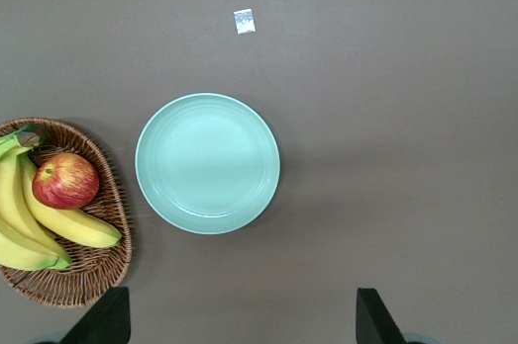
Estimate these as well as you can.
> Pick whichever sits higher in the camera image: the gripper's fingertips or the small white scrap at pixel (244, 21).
the small white scrap at pixel (244, 21)
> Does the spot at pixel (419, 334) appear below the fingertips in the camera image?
yes
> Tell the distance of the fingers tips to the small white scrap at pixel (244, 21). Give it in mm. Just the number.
421
